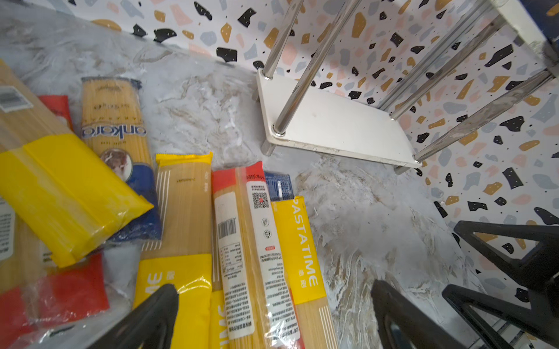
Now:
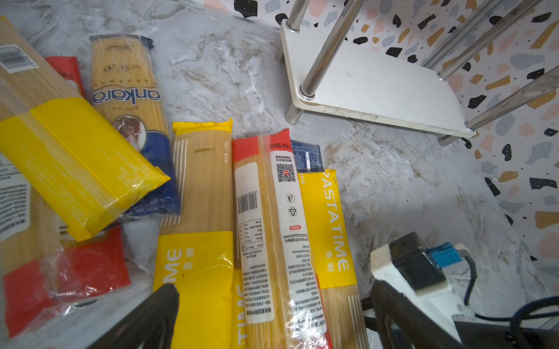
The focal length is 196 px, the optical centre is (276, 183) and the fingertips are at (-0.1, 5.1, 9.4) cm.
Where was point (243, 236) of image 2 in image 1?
[224, 259]
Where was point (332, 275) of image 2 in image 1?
[304, 290]
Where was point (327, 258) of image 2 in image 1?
[300, 276]
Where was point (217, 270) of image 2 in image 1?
[196, 291]
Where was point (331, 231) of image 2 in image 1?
[301, 251]
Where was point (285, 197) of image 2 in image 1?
[261, 222]
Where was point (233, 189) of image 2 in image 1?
[213, 215]
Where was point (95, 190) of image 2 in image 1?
[82, 219]
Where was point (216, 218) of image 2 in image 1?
[196, 242]
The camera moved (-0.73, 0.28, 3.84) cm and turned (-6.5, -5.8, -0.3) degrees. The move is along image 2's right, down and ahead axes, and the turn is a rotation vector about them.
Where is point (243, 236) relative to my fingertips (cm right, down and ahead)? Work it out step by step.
Same point in image 1: (224, 259)
Lens distortion: small
Without the rotation = (224, 259) rotated by (6.5, 5.8, 0.3) degrees = (246, 233)
Disparity in x = 246 − 243 = 3 px, too small to triangulate
Estimated depth ≈ 22.7 cm
Right of the camera ≈ -3.8 cm
Down from the camera ≈ 5.8 cm
From the fingertips = (right, down, depth) − fingertips = (-3.8, 5.8, 22.7) − (-0.1, 5.1, 9.4) = (-3.7, 0.7, 13.3) cm
Between the fingers? no
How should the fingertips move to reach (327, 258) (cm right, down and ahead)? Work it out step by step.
Same point in image 1: (300, 276)
Lens distortion: small
Without the rotation = (300, 276) rotated by (6.5, 5.8, 0.3) degrees = (318, 252)
Disparity in x = 318 − 327 = -9 px, too small to triangulate
Estimated depth ≈ 23.6 cm
Right of the camera ≈ 6.3 cm
Down from the camera ≈ 8.5 cm
From the fingertips = (right, down, depth) − fingertips = (6.3, 8.5, 23.6) − (-0.1, 5.1, 9.4) = (6.4, 3.4, 14.2) cm
Between the fingers? no
